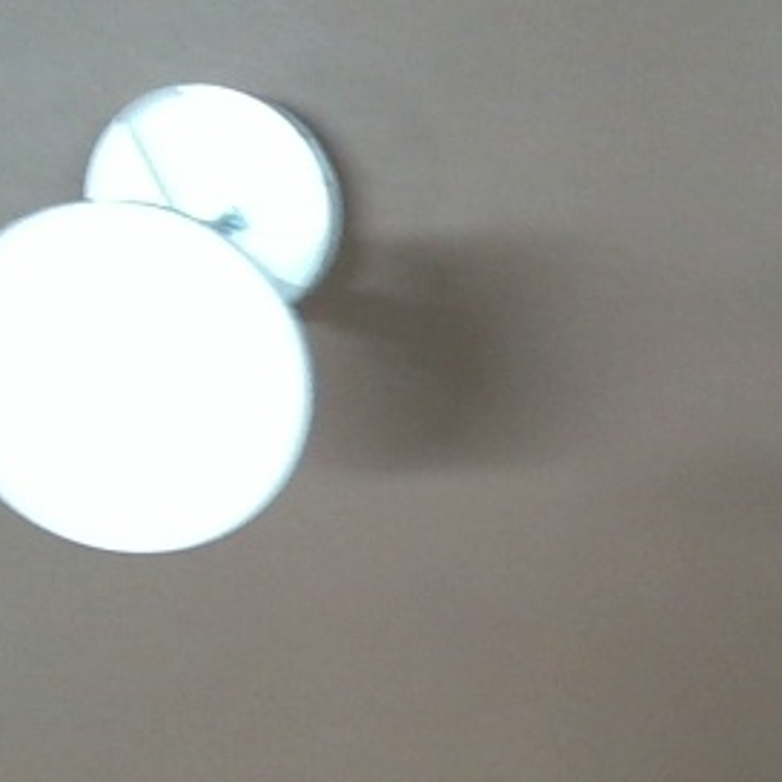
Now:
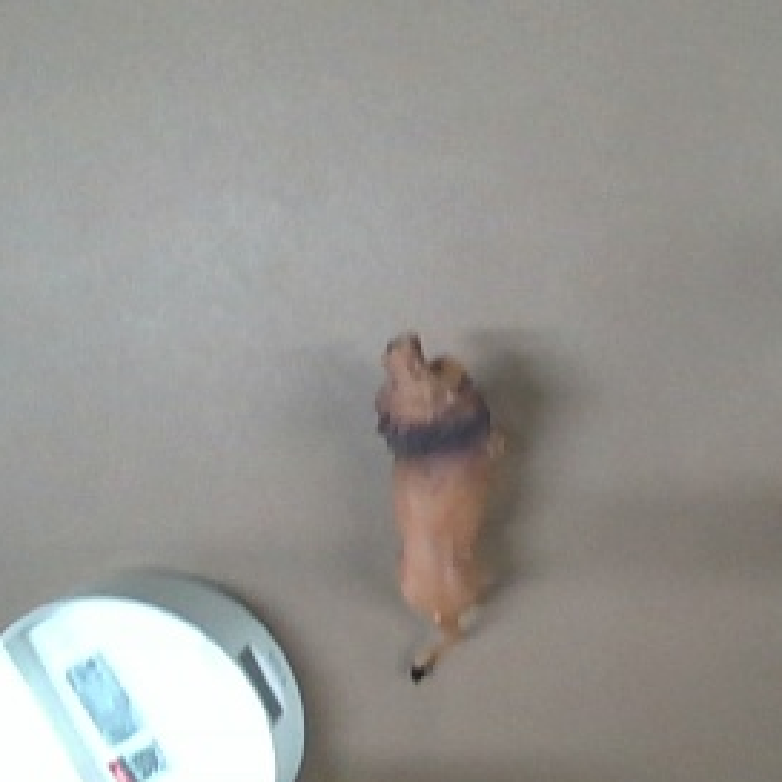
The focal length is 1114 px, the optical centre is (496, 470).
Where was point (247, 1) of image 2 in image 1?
out of view
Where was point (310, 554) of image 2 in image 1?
[346, 72]
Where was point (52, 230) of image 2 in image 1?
out of view
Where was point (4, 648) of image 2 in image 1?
[123, 128]
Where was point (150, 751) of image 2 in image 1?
[232, 209]
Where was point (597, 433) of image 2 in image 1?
out of view
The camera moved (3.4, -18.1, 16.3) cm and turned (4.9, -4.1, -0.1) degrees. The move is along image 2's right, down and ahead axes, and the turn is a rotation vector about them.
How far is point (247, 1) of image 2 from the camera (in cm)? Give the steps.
In image 1: out of view, so can't triangulate
Estimated depth ≈ 37.3 cm
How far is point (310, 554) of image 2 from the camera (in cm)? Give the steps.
In image 1: (346, 72)
Lens distortion: small
Without the rotation = (346, 72) rotated by (-4.9, 4.1, 0.1) degrees = (430, 179)
Parallax in y = 179 - 554 = -375 px
Pixels from centre = 179 - 470 = -291 px
Depth = (focal length × move down - pixels from centre × move ahead) / parallax = (1114 × (-18.1) - (-291) × 16.3) / (-375) = (-20163.4 - (-4743.3)) / (-375) = -15420.1 / (-375) = 41.1 cm
